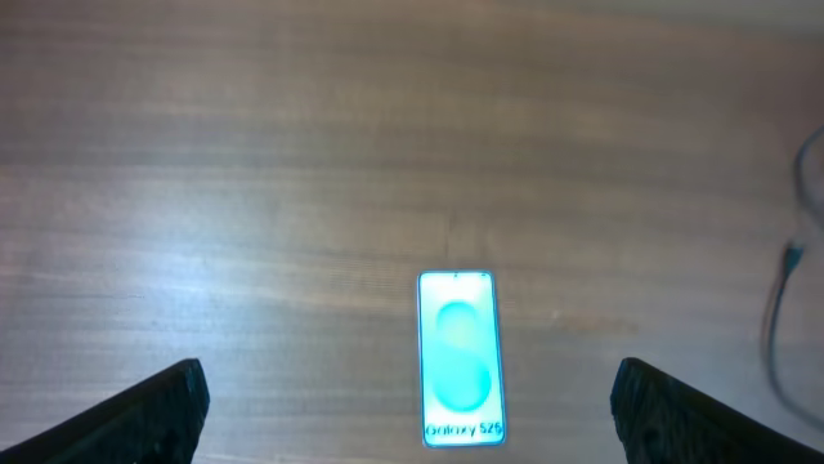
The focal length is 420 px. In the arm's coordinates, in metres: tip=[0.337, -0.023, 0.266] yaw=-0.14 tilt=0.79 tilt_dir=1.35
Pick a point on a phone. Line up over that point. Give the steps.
Phone: pixel (461, 374)
Going straight down, the gripper lands at: (385, 375)
Error right in the image ~ 0.066 m
Error up in the image ~ 0.002 m
Image right, in the arm's axes = (cos(yaw), sin(yaw)) = (cos(-0.14), sin(-0.14)) = (0.990, -0.140)
Image up, in the arm's axes = (-sin(yaw), cos(yaw)) = (0.140, 0.990)
Move = error right * image right + error up * image up = 0.066 * (0.990, -0.140) + 0.002 * (0.140, 0.990) = (0.066, -0.007) m
Goal = tip + move = (0.337, -0.023) + (0.066, -0.007) = (0.403, -0.030) m
Distance to move = sqrt(0.066**2 + (-0.007)**2) = 0.066 m
Lined up to begin with (within 0.02 m)? 0.066 >= 0.02, so no
